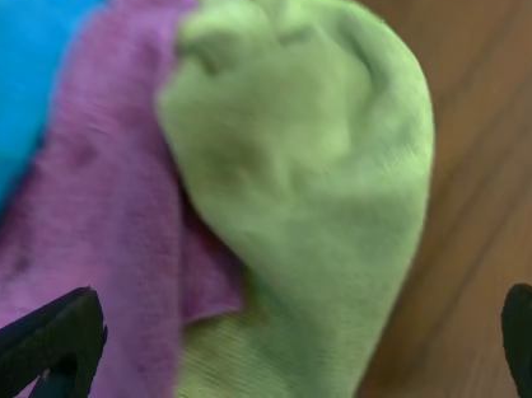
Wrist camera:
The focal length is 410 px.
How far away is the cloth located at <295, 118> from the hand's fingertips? around 9.6 centimeters
